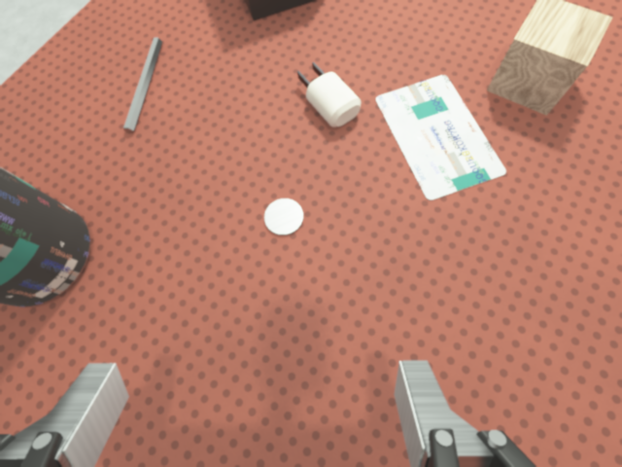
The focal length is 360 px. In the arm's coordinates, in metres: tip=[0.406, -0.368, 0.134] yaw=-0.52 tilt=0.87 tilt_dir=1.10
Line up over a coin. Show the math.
Coin: pixel (284, 217)
Spot straight below the gripper: (283, 375)
Error right in the picture ≈ -0.001 m
Error up in the picture ≈ 0.092 m
Picture right, in the arm's axes = (cos(yaw), sin(yaw)) = (cos(-0.52), sin(-0.52)) = (0.868, -0.497)
Picture up, in the arm's axes = (-sin(yaw), cos(yaw)) = (0.497, 0.868)
Move = error right × picture right + error up × picture up = -0.001 × (0.868, -0.497) + 0.092 × (0.497, 0.868) = (0.045, 0.080) m
Target = tip + move = (0.406, -0.368) + (0.045, 0.080) = (0.451, -0.288) m
Distance to move = √(0.045² + 0.080²) = 0.092 m
Lined up already (within 0.02 m)? 0.092 ≥ 0.02, so no
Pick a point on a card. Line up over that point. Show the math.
Card: pixel (439, 137)
Spot straight below the gripper: (283, 375)
Error right in the picture ≈ 0.101 m
Error up in the picture ≈ 0.145 m
Picture right, in the arm's axes = (cos(yaw), sin(yaw)) = (cos(-0.52), sin(-0.52)) = (0.868, -0.497)
Picture up, in the arm's axes = (-sin(yaw), cos(yaw)) = (0.497, 0.868)
Move = error right × picture right + error up × picture up = 0.101 × (0.868, -0.497) + 0.145 × (0.497, 0.868) = (0.160, 0.076) m
Target = tip + move = (0.406, -0.368) + (0.160, 0.076) = (0.566, -0.292) m
Distance to move = √(0.160² + 0.076²) = 0.177 m
Lined up already (within 0.02 m)? 0.177 ≥ 0.02, so no
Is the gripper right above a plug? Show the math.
Plug: pixel (330, 97)
Spot straight below the gripper: (283, 375)
Error right in the picture ≈ 0.031 m
Error up in the picture ≈ 0.167 m
Picture right, in the arm's axes = (cos(yaw), sin(yaw)) = (cos(-0.52), sin(-0.52)) = (0.868, -0.497)
Picture up, in the arm's axes = (-sin(yaw), cos(yaw)) = (0.497, 0.868)
Move = error right × picture right + error up × picture up = 0.031 × (0.868, -0.497) + 0.167 × (0.497, 0.868) = (0.110, 0.130) m
Target = tip + move = (0.406, -0.368) + (0.110, 0.130) = (0.516, -0.238) m
Distance to move = √(0.110² + 0.130²) = 0.170 m
Lined up (within 0.02 m)? 0.170 ≥ 0.02, so no
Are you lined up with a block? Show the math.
Block: pixel (548, 53)
Spot straight below the gripper: (283, 375)
Error right in the picture ≈ 0.156 m
Error up in the picture ≈ 0.171 m
Picture right, in the arm's axes = (cos(yaw), sin(yaw)) = (cos(-0.52), sin(-0.52)) = (0.868, -0.497)
Picture up, in the arm's axes = (-sin(yaw), cos(yaw)) = (0.497, 0.868)
Move = error right × picture right + error up × picture up = 0.156 × (0.868, -0.497) + 0.171 × (0.497, 0.868) = (0.220, 0.071) m
Target = tip + move = (0.406, -0.368) + (0.220, 0.071) = (0.626, -0.297) m
Distance to move = √(0.220² + 0.071²) = 0.231 m
Lined up (within 0.02 m)? 0.231 ≥ 0.02, so no
